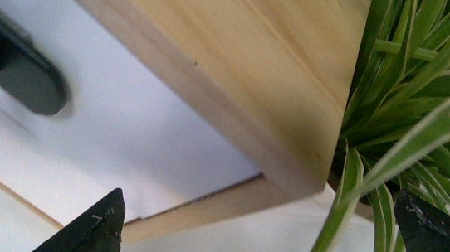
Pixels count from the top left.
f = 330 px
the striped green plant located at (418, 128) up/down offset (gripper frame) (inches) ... 0.6 up
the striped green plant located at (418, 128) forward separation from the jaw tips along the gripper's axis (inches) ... 0.7
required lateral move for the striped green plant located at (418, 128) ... right
